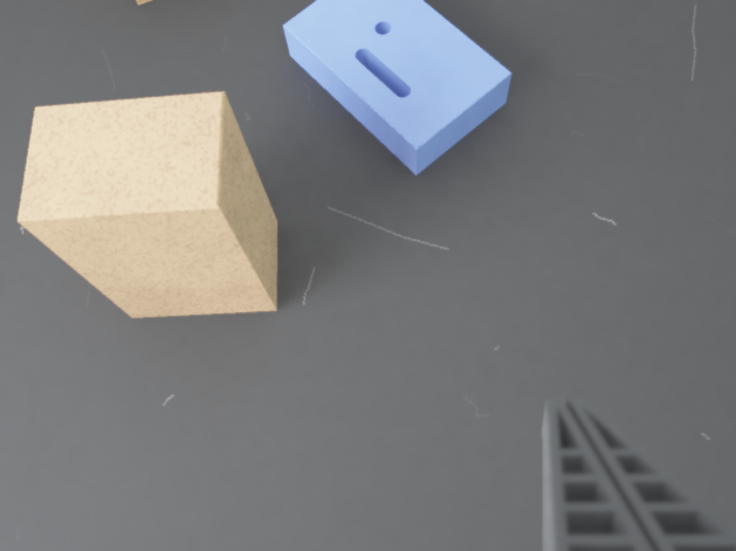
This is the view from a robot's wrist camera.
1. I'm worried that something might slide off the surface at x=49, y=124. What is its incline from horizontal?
roughly 0 degrees
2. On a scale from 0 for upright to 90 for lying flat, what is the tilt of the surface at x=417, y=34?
roughly 90 degrees
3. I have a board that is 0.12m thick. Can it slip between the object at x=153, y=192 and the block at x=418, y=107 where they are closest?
no
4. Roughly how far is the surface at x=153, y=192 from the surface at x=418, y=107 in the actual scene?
roughly 0.15m
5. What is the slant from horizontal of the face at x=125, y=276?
roughly 90 degrees
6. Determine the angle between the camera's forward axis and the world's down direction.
roughly 22 degrees
